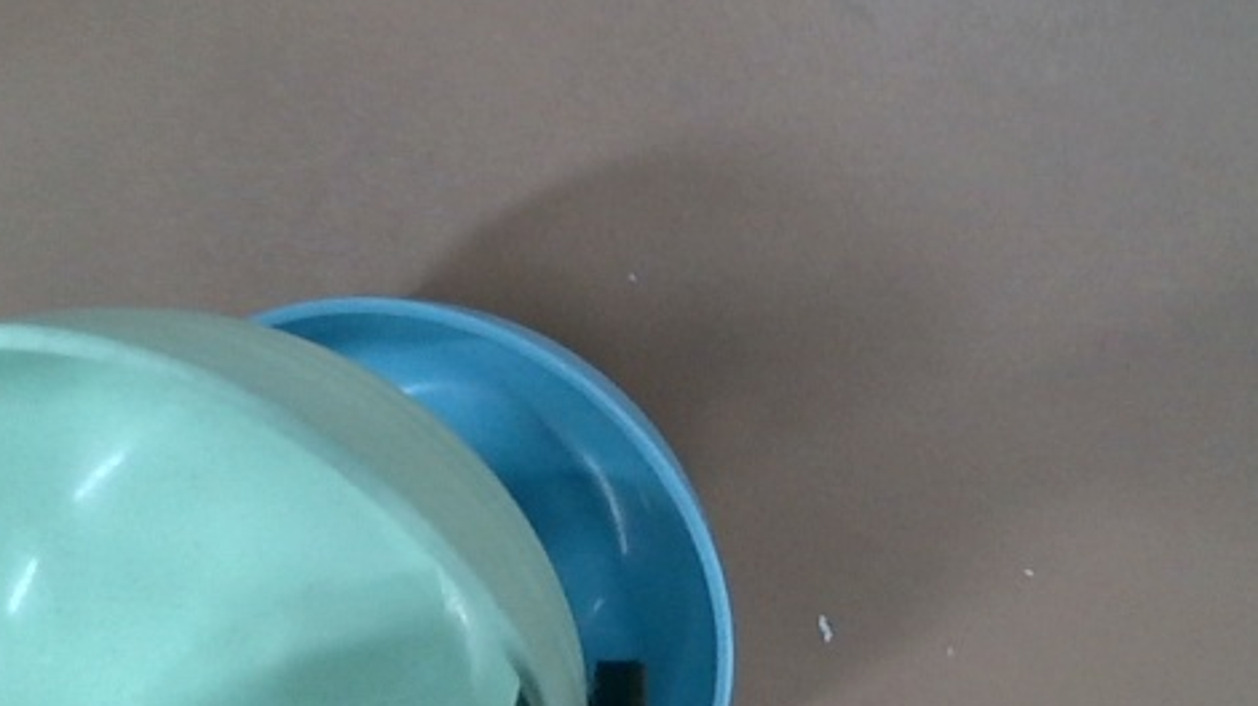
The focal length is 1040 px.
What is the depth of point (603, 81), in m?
0.220
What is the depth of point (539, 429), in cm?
22.1
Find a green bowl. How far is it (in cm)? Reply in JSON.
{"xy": [140, 629], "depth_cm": 17.8}
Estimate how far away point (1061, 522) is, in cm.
22.5
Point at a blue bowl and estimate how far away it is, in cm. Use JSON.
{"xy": [595, 472], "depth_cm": 22.0}
